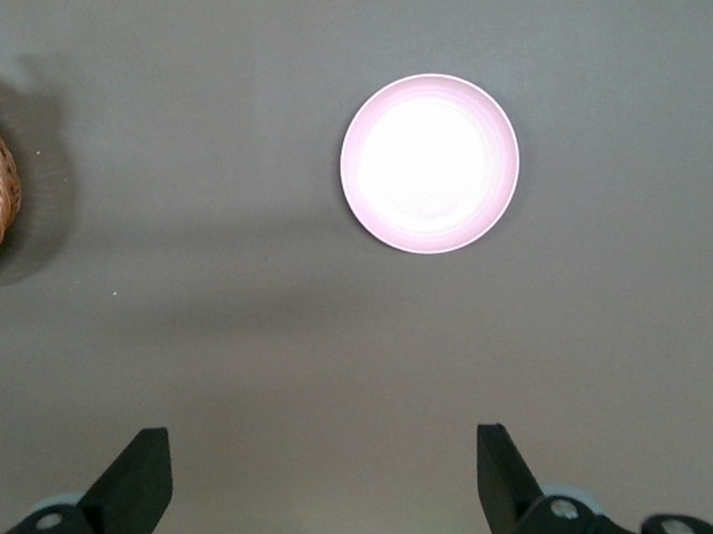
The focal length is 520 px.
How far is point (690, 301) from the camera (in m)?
0.616
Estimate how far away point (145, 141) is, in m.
0.593
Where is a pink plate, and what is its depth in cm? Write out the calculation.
Position in the image: (429, 163)
Opposite edges: (365, 228), (494, 99)
Size in pixels = √((494 − 365)² + (228 − 99)²) = 182 px
Physical size ≈ 19.8 cm
Depth = focal length × physical size / size in pixels = 520 × 19.8 / 182 = 56.6 cm
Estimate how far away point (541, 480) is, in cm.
65.7
